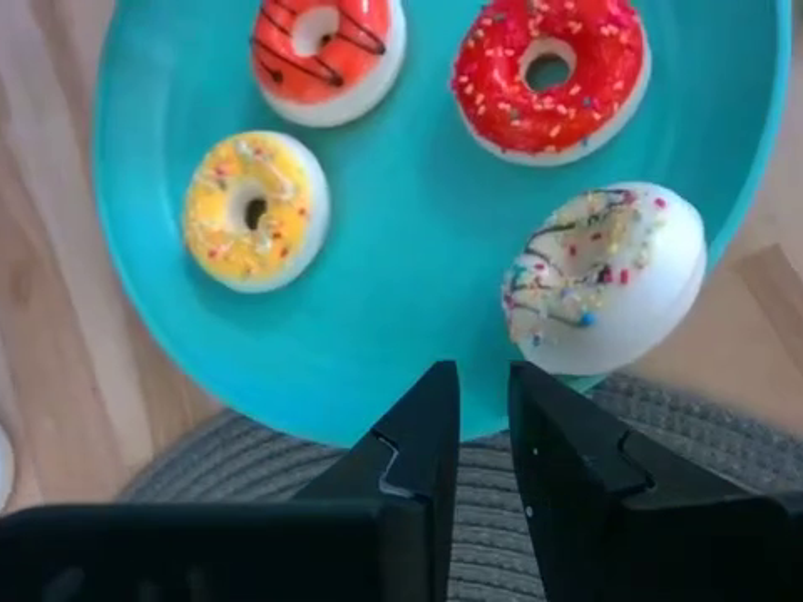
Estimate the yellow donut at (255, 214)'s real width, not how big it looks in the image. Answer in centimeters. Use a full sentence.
The real-world width of the yellow donut at (255, 214) is close to 4.5 cm.
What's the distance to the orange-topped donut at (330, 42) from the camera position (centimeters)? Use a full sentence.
The orange-topped donut at (330, 42) lies at roughly 15.9 cm from the camera.
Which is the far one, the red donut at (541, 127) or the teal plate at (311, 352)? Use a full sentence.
Comparing how far the red donut at (541, 127) and the teal plate at (311, 352) are from the camera, the farther is the teal plate.
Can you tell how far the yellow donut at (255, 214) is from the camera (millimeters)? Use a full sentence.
From the viewpoint of this photo, the yellow donut at (255, 214) is 169 mm away.
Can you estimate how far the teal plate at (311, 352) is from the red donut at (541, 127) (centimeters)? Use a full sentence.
The actual distance between the red donut at (541, 127) and the teal plate at (311, 352) is close to 9.3 cm.
